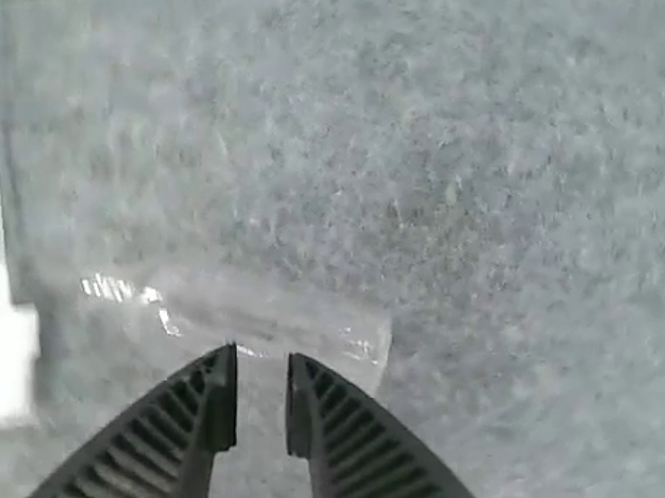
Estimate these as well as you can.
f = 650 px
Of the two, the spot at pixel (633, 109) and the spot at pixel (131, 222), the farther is the spot at pixel (633, 109).
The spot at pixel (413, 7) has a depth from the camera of 30.3 centimeters.
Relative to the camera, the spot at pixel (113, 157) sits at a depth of 27.2 centimeters.
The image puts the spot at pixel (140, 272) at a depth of 26.7 centimeters.
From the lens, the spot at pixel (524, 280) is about 29.1 centimeters away.
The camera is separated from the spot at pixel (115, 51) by 27.9 centimeters.
